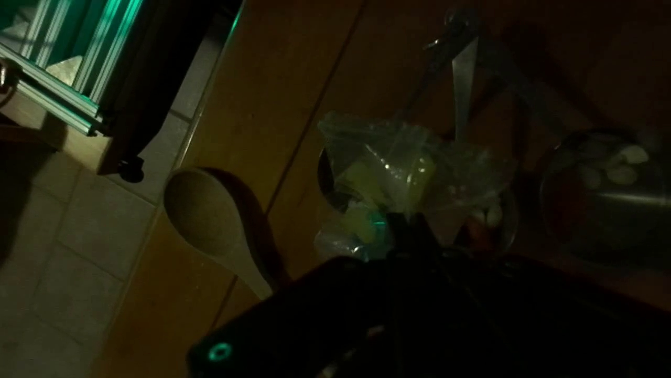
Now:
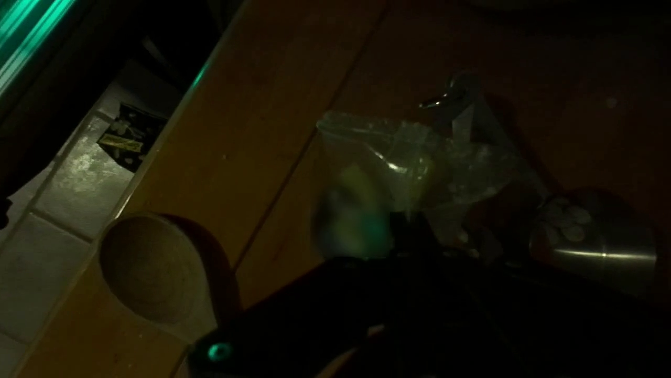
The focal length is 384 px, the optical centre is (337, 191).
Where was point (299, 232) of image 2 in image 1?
[317, 180]
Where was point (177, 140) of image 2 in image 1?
[213, 105]
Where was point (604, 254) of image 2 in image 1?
[663, 198]
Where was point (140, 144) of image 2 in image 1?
hidden
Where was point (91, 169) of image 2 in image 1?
hidden
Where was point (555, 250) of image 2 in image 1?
[598, 194]
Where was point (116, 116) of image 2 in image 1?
hidden
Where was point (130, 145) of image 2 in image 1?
hidden
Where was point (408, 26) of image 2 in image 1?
out of view
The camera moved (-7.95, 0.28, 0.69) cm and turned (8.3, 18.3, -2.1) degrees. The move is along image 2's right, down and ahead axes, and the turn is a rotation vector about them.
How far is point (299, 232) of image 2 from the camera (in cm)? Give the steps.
Match in image 1: (317, 180)
Lens distortion: small
Corrected for the turn = (317, 180) rotated by (-8.3, -18.3, 2.1) degrees = (186, 234)
Parallax in x = 186 - 299 = -113 px
Pixels from centre = 186 - 337 = -151 px
Depth = (focal length * move right - pixels from centre * move ahead) / parallax = (384 * (-7.95) - (-151) * 0.69) / (-113) = (-3052.8 - (-104.19)) / (-113) = -2948.61 / (-113) = 26.1 cm
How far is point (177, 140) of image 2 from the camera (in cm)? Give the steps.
Match in image 1: (213, 105)
Lens distortion: small
Corrected for the turn = (213, 105) rotated by (-8.3, -18.3, 2.1) degrees = (64, 145)
Parallax in x = 64 - 177 = -113 px
Pixels from centre = 64 - 337 = -273 px
Depth = (focal length * move right - pixels from centre * move ahead) / parallax = (384 * (-7.95) - (-273) * 0.69) / (-113) = (-3052.8 - (-188.37)) / (-113) = -2864.43 / (-113) = 25.3 cm
